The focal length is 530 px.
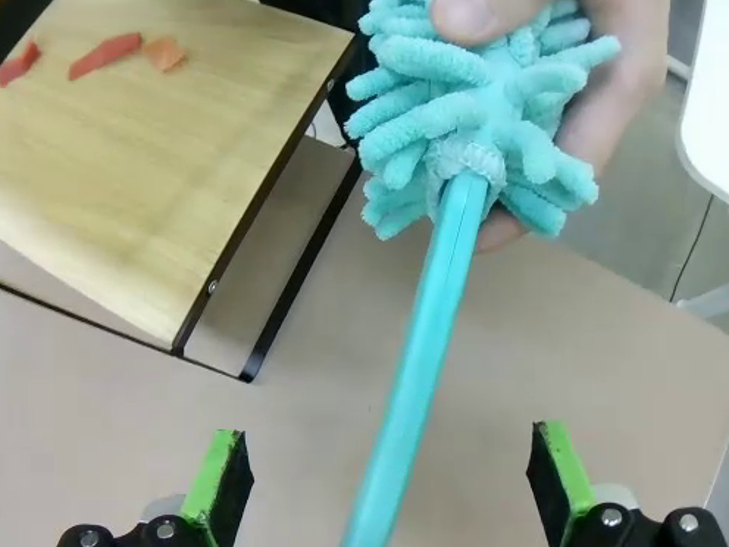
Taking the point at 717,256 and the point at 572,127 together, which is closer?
the point at 572,127

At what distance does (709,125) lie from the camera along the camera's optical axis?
1.520 feet

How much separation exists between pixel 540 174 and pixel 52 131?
0.28m

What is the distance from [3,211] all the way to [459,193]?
26.8cm

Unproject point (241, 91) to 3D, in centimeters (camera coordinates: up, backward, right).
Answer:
(10.0, -27.5, -6.7)

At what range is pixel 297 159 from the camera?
44.1cm

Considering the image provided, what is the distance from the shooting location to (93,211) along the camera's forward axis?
259 mm

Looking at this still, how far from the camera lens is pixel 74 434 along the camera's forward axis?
1.254 ft

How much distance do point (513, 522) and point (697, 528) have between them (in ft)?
1.04

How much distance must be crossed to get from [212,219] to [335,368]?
0.18 m

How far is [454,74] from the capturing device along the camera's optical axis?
132 mm

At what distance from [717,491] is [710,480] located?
1137 mm

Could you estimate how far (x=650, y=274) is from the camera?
1329 millimetres

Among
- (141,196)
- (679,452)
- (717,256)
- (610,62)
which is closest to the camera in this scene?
(610,62)

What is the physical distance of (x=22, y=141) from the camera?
272 millimetres

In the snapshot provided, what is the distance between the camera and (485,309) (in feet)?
1.33

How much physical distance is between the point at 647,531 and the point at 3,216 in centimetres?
33.0

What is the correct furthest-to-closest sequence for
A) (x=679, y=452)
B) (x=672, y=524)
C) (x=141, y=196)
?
(x=679, y=452), (x=141, y=196), (x=672, y=524)

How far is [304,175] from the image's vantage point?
436mm

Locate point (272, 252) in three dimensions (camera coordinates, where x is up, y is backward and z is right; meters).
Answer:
(0.017, -0.420, -0.073)

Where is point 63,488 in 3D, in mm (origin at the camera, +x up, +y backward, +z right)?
(-181, -370, -252)

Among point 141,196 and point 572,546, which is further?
point 141,196

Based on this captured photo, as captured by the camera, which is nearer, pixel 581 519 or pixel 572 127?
pixel 581 519
